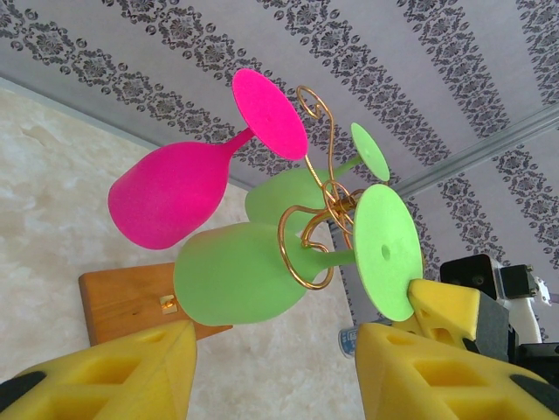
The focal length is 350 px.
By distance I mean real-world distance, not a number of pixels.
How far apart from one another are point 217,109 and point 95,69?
198 mm

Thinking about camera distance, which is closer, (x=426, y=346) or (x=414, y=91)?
(x=426, y=346)

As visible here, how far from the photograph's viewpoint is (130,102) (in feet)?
1.867

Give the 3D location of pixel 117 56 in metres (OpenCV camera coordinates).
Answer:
(-0.227, -0.227, 0.495)

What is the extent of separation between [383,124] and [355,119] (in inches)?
2.70

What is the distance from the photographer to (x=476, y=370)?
0.065m

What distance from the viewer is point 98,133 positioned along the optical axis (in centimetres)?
54.6

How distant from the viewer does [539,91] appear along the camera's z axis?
2.309 feet

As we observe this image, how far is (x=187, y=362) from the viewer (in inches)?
3.38

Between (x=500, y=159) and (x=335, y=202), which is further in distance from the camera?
(x=500, y=159)

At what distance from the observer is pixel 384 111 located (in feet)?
2.255

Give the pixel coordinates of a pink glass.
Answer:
(170, 196)

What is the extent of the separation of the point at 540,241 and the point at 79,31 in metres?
0.913

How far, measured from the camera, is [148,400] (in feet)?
0.201

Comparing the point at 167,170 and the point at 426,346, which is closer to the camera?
the point at 426,346

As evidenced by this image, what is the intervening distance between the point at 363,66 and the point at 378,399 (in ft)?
1.964

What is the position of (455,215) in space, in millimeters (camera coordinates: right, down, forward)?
(449, 7, 843)

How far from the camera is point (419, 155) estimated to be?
837 mm
